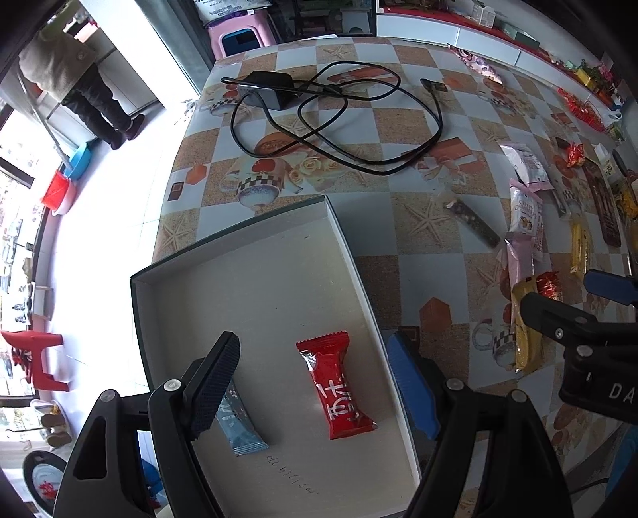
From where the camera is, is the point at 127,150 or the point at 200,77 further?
the point at 127,150

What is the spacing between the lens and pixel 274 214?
0.626 feet

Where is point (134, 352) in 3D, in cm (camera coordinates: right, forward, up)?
(-76.6, 80.0, -34.3)

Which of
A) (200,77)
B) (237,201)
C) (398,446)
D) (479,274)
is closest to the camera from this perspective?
(398,446)

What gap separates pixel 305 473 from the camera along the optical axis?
163mm

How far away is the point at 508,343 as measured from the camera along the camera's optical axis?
0.552ft

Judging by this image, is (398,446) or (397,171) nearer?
(398,446)

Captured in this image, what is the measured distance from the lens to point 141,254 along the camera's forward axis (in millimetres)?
887

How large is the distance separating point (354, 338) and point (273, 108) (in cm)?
27.8

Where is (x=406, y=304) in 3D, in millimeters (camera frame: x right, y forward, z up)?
(76, 191, -27)

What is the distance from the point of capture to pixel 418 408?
0.239 feet

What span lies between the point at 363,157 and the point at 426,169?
0.07 m

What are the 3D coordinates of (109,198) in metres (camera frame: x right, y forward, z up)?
(-1.214, 1.029, 0.434)

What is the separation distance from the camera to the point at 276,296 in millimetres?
202

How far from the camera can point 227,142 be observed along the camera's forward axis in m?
0.25

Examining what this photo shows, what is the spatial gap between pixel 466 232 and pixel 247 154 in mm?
241

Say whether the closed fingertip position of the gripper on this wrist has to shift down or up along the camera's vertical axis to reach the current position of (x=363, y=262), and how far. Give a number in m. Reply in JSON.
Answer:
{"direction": "up", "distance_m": 0.043}

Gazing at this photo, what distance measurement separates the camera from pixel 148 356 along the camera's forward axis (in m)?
0.19

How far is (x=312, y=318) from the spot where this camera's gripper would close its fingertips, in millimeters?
65

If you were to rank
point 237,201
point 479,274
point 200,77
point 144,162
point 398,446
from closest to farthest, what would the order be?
point 398,446 → point 479,274 → point 237,201 → point 200,77 → point 144,162

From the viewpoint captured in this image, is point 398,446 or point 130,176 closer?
point 398,446

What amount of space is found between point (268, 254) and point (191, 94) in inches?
56.97

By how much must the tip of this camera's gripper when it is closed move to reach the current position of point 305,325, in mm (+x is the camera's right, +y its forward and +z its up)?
(-7, 64, -9)

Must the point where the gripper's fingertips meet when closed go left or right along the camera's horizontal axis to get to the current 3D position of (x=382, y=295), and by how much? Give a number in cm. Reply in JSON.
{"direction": "right", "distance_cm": 5.6}

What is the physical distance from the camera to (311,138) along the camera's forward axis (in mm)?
237

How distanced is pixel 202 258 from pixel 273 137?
0.15 meters

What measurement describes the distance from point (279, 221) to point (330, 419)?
0.16m
